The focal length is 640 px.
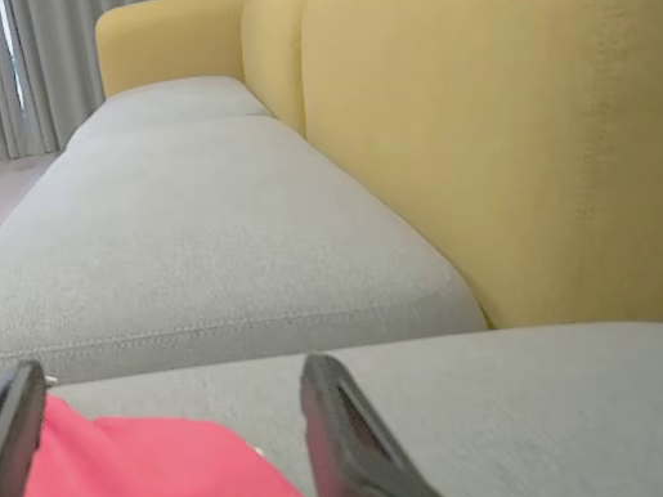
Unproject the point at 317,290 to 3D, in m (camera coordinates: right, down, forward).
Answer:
(-0.013, 0.038, 0.583)

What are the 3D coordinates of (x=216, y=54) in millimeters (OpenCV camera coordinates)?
(-469, -788, 2654)

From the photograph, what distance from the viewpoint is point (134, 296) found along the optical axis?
56.4cm

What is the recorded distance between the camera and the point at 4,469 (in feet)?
0.244

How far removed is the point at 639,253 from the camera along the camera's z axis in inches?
22.00

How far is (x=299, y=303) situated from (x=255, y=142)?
2.176 ft

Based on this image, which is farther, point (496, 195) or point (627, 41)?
point (496, 195)

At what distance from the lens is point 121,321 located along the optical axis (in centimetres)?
53.9

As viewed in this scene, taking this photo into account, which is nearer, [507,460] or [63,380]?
[507,460]

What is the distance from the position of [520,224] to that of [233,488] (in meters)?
0.425

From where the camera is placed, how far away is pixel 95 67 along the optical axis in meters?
3.371

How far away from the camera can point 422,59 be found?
79.4 cm

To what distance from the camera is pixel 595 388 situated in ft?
1.240

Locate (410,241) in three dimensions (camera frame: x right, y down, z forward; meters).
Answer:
(0.075, -0.005, 0.688)

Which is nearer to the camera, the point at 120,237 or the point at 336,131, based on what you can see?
the point at 120,237

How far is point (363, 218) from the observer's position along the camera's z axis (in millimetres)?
739

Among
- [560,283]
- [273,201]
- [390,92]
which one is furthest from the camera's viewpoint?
[390,92]

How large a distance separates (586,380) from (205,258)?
1.176ft

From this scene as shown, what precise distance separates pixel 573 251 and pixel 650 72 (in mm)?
138

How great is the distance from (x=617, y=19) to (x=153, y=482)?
44.8 centimetres

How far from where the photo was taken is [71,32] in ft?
10.790

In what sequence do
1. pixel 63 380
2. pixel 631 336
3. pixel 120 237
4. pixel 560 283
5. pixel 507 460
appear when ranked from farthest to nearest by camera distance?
pixel 120 237, pixel 560 283, pixel 63 380, pixel 631 336, pixel 507 460

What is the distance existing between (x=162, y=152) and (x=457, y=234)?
2.025ft
